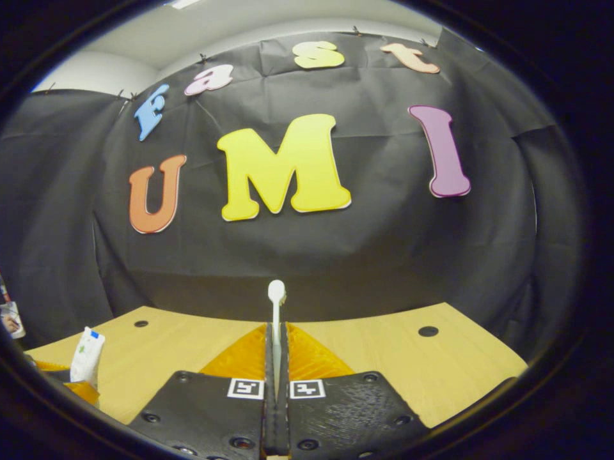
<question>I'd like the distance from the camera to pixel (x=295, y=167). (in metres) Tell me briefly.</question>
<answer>From where the picture was taken, pixel (x=295, y=167) is about 0.521 m away.</answer>
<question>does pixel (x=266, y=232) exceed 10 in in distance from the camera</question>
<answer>Yes.</answer>
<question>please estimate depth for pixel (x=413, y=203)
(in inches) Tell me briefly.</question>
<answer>Measured from the camera, pixel (x=413, y=203) is 18.6 in away.</answer>
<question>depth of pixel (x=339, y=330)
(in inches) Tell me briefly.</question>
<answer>The depth of pixel (x=339, y=330) is 18.8 in.</answer>
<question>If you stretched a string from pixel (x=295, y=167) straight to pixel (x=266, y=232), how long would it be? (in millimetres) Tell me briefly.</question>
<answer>The 3D distance between pixel (x=295, y=167) and pixel (x=266, y=232) comes to 212 mm.</answer>
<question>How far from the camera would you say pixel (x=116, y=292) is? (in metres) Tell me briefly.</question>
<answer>The distance between the lens and pixel (x=116, y=292) is 0.482 m.</answer>
